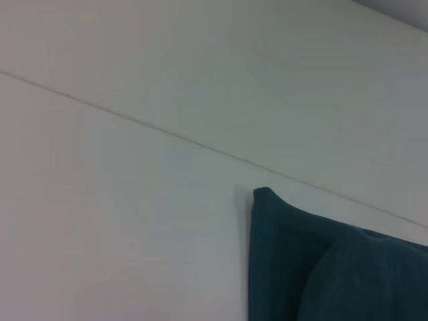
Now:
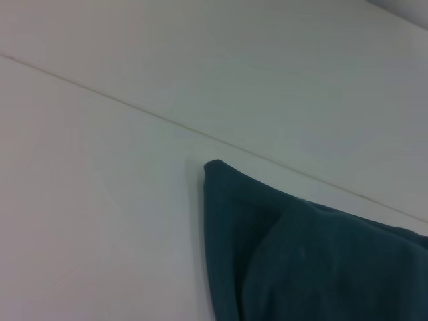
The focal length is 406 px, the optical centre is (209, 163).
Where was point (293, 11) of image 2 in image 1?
[322, 33]
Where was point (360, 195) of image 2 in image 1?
[404, 218]
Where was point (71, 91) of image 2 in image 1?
[125, 125]
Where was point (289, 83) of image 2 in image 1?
[325, 106]
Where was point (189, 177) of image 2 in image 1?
[238, 205]
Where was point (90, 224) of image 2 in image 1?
[152, 254]
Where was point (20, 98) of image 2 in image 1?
[80, 135]
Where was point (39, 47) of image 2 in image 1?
[93, 85]
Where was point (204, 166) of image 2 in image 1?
[254, 192]
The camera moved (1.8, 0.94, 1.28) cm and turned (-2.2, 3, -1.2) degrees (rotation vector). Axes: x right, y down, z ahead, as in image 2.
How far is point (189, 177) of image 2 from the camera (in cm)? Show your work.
In image 1: (238, 205)
Lens distortion: small
Without the rotation = (238, 205) rotated by (2.2, -3, 1.2) degrees = (216, 190)
Disparity in x = 216 − 189 = 27 px
Pixels from centre = 216 − 209 = 7 px
Depth = (focal length × move right − pixels from centre × move ahead) / disparity = (406 × 1.8 − 7 × 1.28) / 27 = (730.8 − 8.96) / 27 = 721.84 / 27 = 26.7 cm
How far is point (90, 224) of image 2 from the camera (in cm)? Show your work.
In image 1: (152, 254)
Lens distortion: small
Without the rotation = (152, 254) rotated by (2.2, -3, 1.2) degrees = (129, 237)
Disparity in x = 129 − 90 = 39 px
Pixels from centre = 129 − 209 = -80 px
Depth = (focal length × move right − pixels from centre × move ahead) / disparity = (406 × 1.8 − (-80) × 1.28) / 39 = (730.8 − (-102.4)) / 39 = 833.2 / 39 = 21.4 cm
